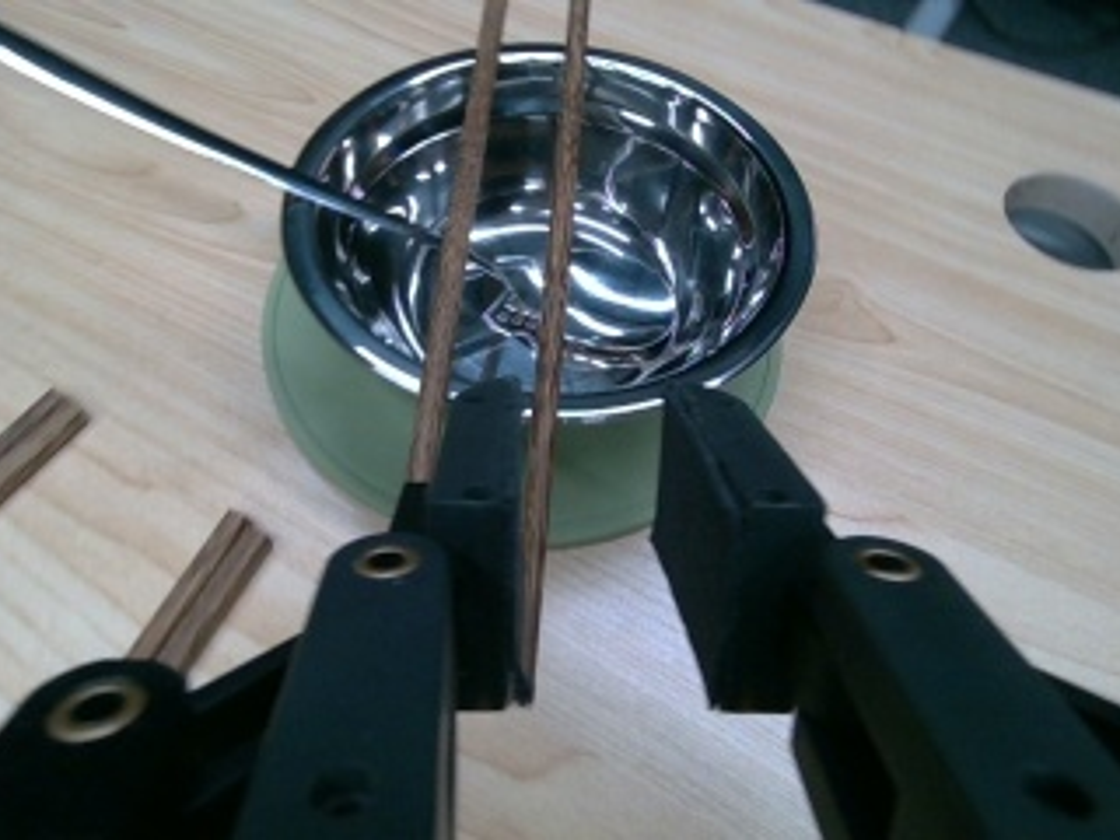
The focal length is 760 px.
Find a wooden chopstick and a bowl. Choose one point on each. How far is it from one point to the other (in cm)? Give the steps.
Wooden chopstick: pixel (204, 593), depth ≈ 19.1 cm
Bowl: pixel (694, 236), depth ≈ 22.8 cm
Offset across the image ≈ 16.4 cm
Depth offset = 22.8 - 19.1 = 3.7 cm
Total distance = sqrt(offset across the image^2 + depth offset^2) = sqrt(16.4^2 + 3.7^2) = 16.8 cm
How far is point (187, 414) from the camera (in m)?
0.221
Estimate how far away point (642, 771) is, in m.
0.175
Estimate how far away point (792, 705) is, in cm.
8.0
